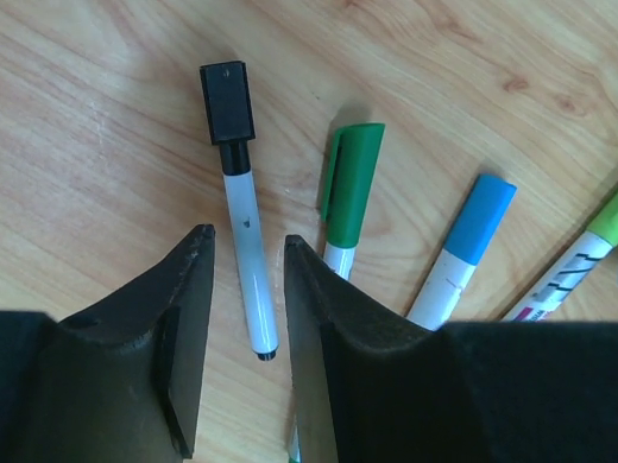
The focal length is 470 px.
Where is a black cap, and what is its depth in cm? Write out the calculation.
Pixel: (226, 103)
Endpoints: (222, 63), (238, 173)
Size in pixels = sqrt((238 - 222)^2 + (173 - 63)^2) = 111 px
True size: about 3.3 cm
Depth = focal length * true size / size in pixels = 470 * 3.3 / 111 = 14.0 cm
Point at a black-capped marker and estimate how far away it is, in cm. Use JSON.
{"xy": [244, 236], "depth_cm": 14.9}
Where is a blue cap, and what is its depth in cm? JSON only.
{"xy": [480, 217], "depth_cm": 15.9}
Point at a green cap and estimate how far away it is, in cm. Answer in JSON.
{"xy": [352, 167], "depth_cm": 14.6}
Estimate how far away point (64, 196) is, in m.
0.148
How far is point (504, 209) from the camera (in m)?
0.157
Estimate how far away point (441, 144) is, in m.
0.158
